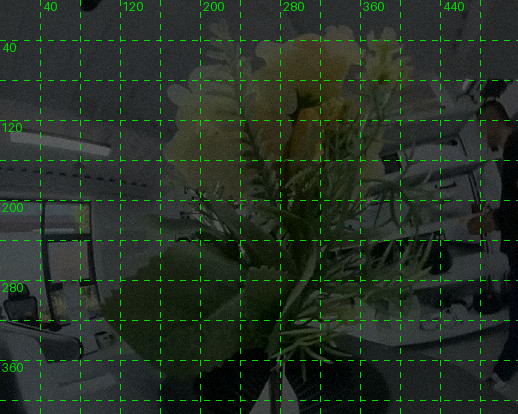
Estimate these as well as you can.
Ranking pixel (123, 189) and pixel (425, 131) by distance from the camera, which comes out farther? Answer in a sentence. From the camera's viewpoint, the farther of pixel (123, 189) and pixel (425, 131) is pixel (123, 189).
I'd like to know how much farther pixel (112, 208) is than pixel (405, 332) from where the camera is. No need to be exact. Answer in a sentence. Pixel (112, 208) is more remote from the camera than pixel (405, 332) by 7 feet.
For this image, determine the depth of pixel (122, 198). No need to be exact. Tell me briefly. Pixel (122, 198) has a depth from the camera of 11 feet.
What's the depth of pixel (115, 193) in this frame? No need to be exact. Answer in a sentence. The distance from the camera to pixel (115, 193) comes out to 10 feet.
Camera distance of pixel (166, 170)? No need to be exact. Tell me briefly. The camera is separated from pixel (166, 170) by 11 feet.
